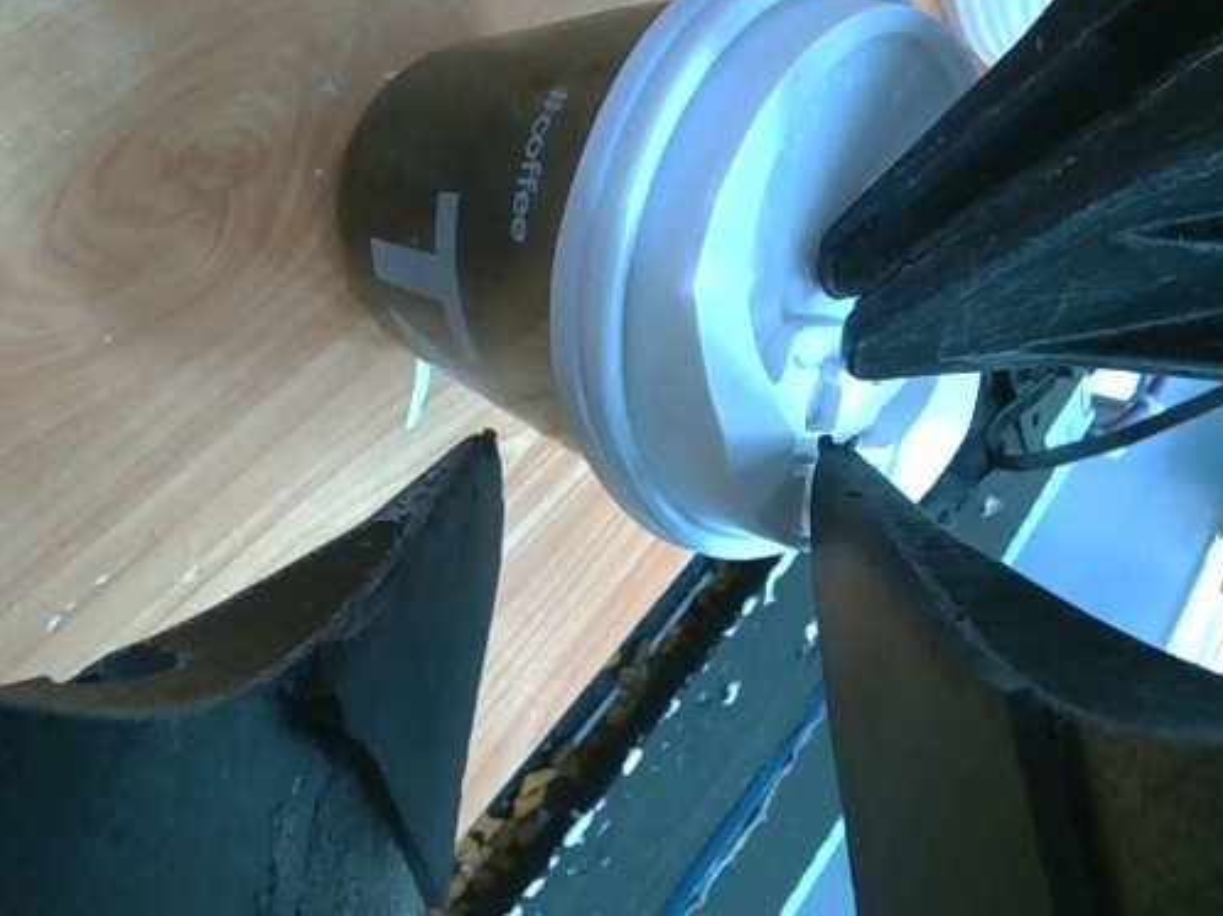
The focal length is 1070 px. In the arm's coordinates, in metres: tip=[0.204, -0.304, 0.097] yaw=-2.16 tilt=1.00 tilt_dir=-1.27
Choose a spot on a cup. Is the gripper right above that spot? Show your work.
Cup: pixel (605, 165)
Spot straight below the gripper: (654, 461)
Offset right in the picture ≈ -0.014 m
Offset up in the picture ≈ 0.041 m
Picture right, in the arm's axes = (cos(yaw), sin(yaw)) = (cos(-2.16), sin(-2.16)) = (-0.556, -0.831)
Picture up, in the arm's axes = (-sin(yaw), cos(yaw)) = (0.831, -0.556)
Move = offset right · picture right + offset up · picture up = -0.014 · (-0.556, -0.831) + 0.041 · (0.831, -0.556) = (0.042, -0.011) m
Goal = tip + move = (0.204, -0.304) + (0.042, -0.011) = (0.246, -0.315) m
Distance to move = √(0.042² + (-0.011)²) = 0.043 m
Lined up (within 0.02 m)? 0.043 ≥ 0.02, so no
